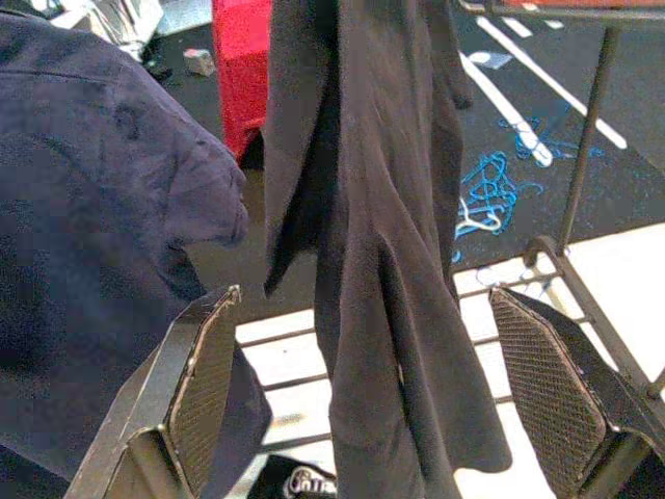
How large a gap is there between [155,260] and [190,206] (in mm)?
53

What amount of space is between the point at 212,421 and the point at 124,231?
0.280 metres

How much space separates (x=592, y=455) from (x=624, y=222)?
1.041 meters

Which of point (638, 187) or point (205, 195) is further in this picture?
point (638, 187)

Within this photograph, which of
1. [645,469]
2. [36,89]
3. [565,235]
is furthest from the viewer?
[565,235]

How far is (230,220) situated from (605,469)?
1.022 feet

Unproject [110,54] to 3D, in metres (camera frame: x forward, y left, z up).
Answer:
(0.299, 0.159, 0.135)

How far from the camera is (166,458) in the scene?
6.7cm

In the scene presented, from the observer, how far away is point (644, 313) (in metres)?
0.796

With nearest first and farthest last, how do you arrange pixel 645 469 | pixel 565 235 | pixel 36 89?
pixel 645 469 → pixel 36 89 → pixel 565 235

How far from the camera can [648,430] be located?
6.4 centimetres

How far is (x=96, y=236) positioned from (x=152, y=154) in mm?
77

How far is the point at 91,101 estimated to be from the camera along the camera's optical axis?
0.292 metres

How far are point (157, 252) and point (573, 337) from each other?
31.6 centimetres

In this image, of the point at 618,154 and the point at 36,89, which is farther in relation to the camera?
the point at 618,154

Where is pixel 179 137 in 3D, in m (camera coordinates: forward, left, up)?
(0.323, 0.119, 0.082)

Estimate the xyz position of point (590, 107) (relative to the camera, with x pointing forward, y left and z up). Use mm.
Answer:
(600, -366, 194)

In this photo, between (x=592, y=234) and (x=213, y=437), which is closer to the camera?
(x=213, y=437)

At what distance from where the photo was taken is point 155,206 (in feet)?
1.038

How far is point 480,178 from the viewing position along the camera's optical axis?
1.096 metres

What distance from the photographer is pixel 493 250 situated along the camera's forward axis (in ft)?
3.077

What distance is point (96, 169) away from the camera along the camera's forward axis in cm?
29.7

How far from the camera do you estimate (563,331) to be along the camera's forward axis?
8.4 cm
